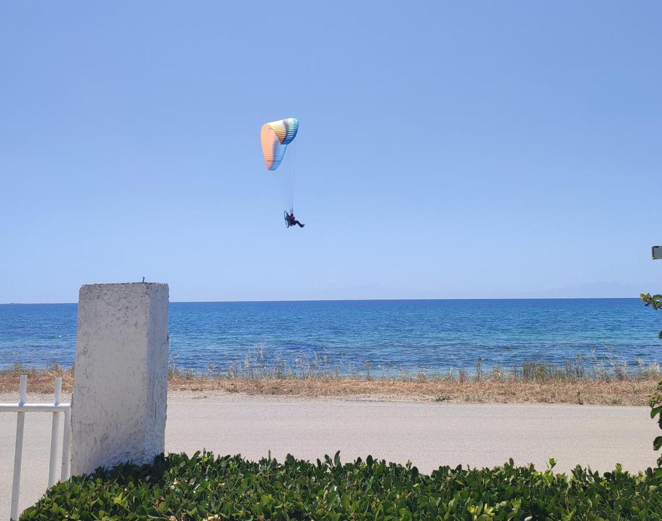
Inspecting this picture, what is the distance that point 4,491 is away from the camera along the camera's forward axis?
6559 mm

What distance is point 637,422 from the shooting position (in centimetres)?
975

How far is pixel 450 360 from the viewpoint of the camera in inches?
1166

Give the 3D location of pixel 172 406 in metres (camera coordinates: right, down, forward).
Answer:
(-3.13, 2.87, 11.85)

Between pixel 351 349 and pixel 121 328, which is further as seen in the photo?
pixel 351 349

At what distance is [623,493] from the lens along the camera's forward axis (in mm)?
3473

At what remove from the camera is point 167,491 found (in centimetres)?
357

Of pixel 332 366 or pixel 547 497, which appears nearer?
pixel 547 497

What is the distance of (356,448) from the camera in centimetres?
835

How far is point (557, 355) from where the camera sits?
1234 inches

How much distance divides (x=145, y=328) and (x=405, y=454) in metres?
5.00

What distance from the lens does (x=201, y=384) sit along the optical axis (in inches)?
586

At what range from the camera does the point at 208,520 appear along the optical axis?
10.3ft

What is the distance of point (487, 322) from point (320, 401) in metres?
56.6

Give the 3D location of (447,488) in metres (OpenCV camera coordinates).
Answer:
(0.70, 1.36, 3.54)

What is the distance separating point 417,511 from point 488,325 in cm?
6058

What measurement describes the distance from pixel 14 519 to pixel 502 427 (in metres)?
7.27

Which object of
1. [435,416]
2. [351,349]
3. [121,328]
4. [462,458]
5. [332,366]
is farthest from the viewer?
[351,349]

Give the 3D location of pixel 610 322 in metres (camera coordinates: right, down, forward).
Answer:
(30.38, 6.74, 63.24)

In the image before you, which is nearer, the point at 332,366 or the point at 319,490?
the point at 319,490

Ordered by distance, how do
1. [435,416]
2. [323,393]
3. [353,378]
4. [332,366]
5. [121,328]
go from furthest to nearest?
1. [332,366]
2. [353,378]
3. [323,393]
4. [435,416]
5. [121,328]

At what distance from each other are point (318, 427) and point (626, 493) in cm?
671

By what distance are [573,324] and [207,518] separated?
62255 millimetres
